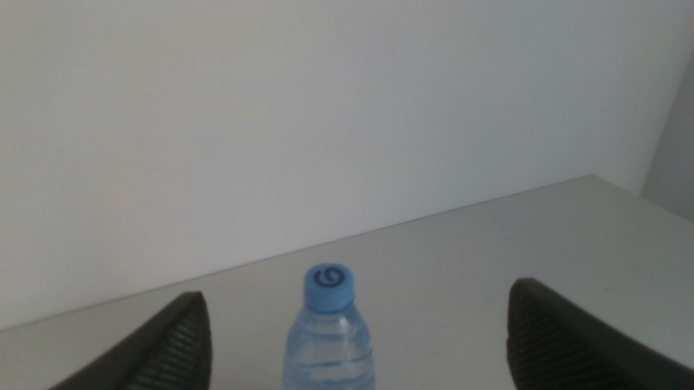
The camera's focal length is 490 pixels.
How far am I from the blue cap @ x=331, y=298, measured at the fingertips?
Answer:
About 0.197 metres straight-line.
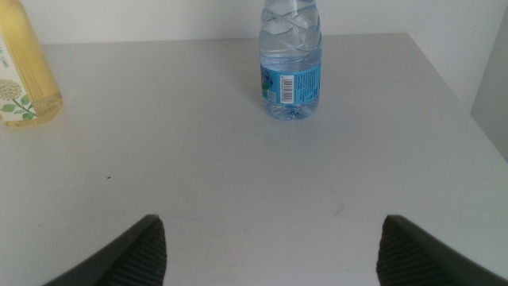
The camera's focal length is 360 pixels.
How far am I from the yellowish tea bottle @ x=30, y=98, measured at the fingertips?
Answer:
About 0.397 metres straight-line.
